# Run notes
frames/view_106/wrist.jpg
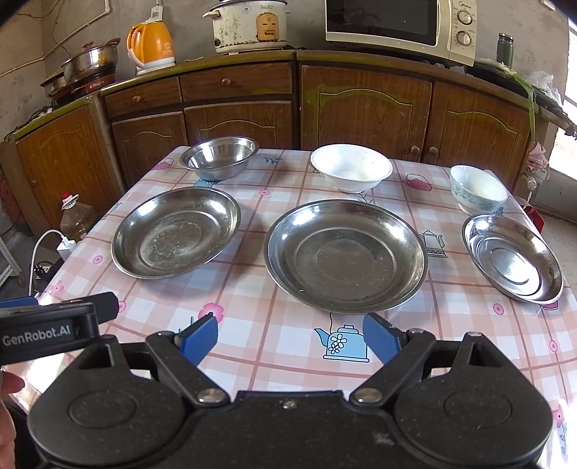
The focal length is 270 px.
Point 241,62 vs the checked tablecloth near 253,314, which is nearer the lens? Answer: The closer one is the checked tablecloth near 253,314.
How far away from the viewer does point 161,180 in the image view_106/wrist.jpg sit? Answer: Its depth is about 53.7 centimetres.
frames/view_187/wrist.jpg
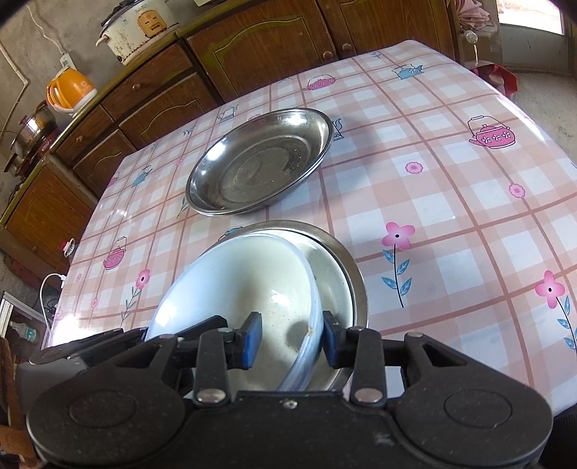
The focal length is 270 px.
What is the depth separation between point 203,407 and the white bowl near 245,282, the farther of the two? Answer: Estimated 12.0 centimetres.
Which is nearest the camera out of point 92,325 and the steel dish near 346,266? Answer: It looks like the steel dish near 346,266 is nearer.
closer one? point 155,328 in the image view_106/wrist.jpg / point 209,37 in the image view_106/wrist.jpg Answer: Point 155,328 in the image view_106/wrist.jpg sits closer.
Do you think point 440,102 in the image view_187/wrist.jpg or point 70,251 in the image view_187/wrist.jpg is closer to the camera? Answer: Point 440,102 in the image view_187/wrist.jpg, by the look of it.
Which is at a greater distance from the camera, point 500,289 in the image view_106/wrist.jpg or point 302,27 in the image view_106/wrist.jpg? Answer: Probably point 302,27 in the image view_106/wrist.jpg.
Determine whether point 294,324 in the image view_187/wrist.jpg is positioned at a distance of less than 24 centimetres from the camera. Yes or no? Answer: Yes
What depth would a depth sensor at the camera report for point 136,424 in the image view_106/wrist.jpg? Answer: It's roughly 4.1 centimetres from the lens.
